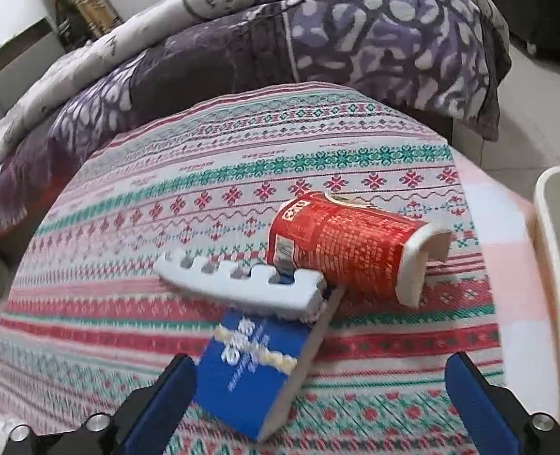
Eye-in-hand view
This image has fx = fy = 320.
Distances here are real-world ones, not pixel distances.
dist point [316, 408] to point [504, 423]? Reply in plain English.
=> As the crow flies, point [316, 408] to point [504, 423] is 113 mm.
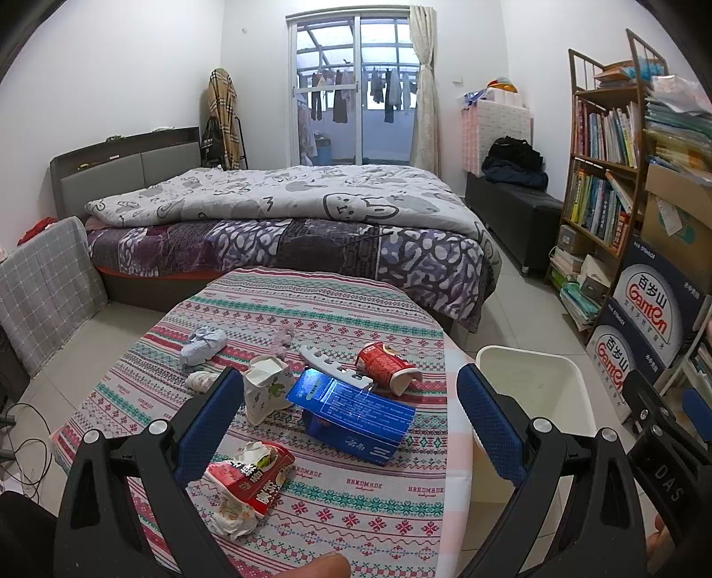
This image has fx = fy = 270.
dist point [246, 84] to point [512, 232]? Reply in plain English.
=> As the crow flies, point [246, 84] to point [512, 232] is 2927 mm.
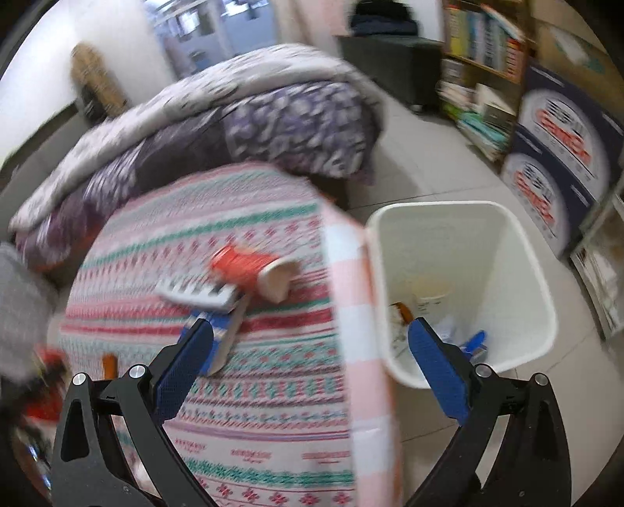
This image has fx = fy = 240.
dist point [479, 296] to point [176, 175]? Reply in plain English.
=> As the crow flies, point [479, 296] to point [176, 175] is 669 mm.
